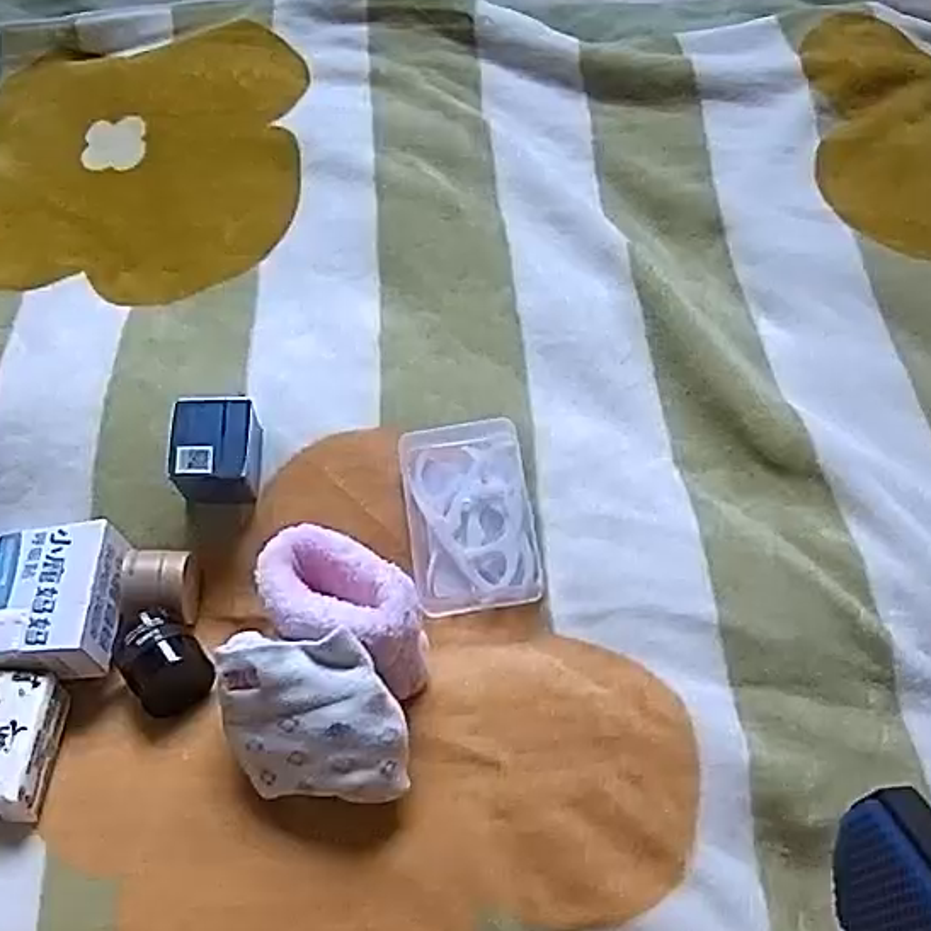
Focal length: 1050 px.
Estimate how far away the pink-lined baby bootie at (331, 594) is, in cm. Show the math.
True size ≈ 7.6 cm
Edge pixels: (260, 555), (426, 646)
Apparent size = √((426 - 260)² + (646 - 555)²) = 189 px
Distance = focal length × true size / apparent size = 1050 × 7.6 / 189 = 42.2 cm
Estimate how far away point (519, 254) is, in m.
0.56
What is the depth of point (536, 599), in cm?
44.1
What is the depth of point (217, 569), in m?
0.47
